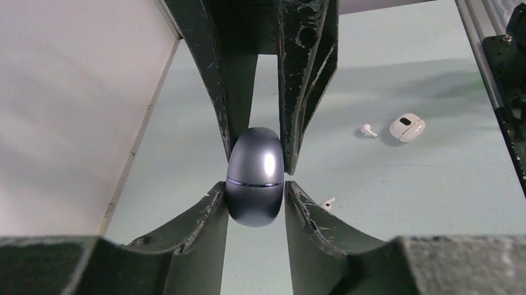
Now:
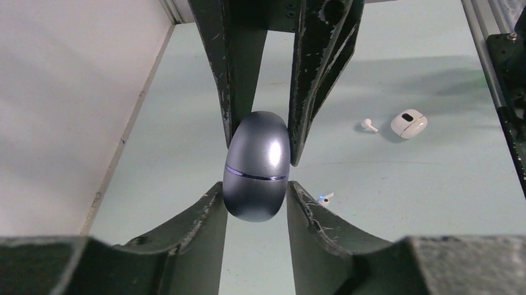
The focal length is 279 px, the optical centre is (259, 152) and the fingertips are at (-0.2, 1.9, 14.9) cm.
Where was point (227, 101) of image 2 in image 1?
[224, 120]
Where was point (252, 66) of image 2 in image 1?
[245, 86]
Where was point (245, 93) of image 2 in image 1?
[241, 112]
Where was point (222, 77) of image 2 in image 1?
[218, 100]
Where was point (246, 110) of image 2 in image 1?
[243, 127]
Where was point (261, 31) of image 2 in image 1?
[252, 55]
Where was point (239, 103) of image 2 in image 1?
[236, 121]
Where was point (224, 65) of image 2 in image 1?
[219, 89]
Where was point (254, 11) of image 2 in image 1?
[244, 39]
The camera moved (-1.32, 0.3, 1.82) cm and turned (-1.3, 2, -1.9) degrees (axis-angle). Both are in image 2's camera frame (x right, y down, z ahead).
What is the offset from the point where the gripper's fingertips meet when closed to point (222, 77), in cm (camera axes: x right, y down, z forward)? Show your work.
Match in image 1: (218, 100)
Lens distortion: small
Without the rotation = (218, 100) rotated by (1.3, -2, 1.9) degrees = (210, 92)
Parallax in y = 92 − 77 = 15 px
Pixels from centre = 92 − 152 = -60 px
Depth = (focal length × move down − pixels from centre × move ahead) ÷ parallax = (279 × 0.3 − (-60) × 1.82) ÷ 15 = (83.7 − (-109.2)) ÷ 15 = 192.9 ÷ 15 = 12.9 cm
Right of the camera = (x − centre x) × depth ÷ focal length = (222 − 259) × 12.9 ÷ 279 = -1.7 cm
Down from the camera = (y − centre y) × depth ÷ focal length = (77 − 152) × 12.9 ÷ 279 = -3.5 cm
From the fingertips = (right, down, depth) − fingertips = (-1.7, -3.5, 12.9) − (-0.2, 1.9, 14.9) = (-1.5, -5.4, -2.0) cm
If I closed now, would that point be between the fingertips? no
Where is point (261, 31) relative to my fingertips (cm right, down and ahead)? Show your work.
Match in image 1: (252, 55)
Lens distortion: small
Without the rotation = (252, 55) rotated by (1.3, -2, 1.9) degrees = (246, 47)
Parallax in y = 47 − 31 = 16 px
Pixels from centre = 47 − 152 = -105 px
Depth = (focal length × move down − pixels from centre × move ahead) ÷ parallax = (279 × 0.3 − (-105) × 1.82) ÷ 16 = (83.7 − (-191.1)) ÷ 16 = 274.8 ÷ 16 = 17.2 cm
Right of the camera = (x − centre x) × depth ÷ focal length = (261 − 259) × 17.2 ÷ 279 = 0.1 cm
Down from the camera = (y − centre y) × depth ÷ focal length = (31 − 152) × 17.2 ÷ 279 = -7.5 cm
From the fingertips = (right, down, depth) − fingertips = (0.1, -7.5, 17.2) − (-0.2, 1.9, 14.9) = (0.3, -9.4, 2.3) cm
If I closed now, would that point be between the fingertips? no
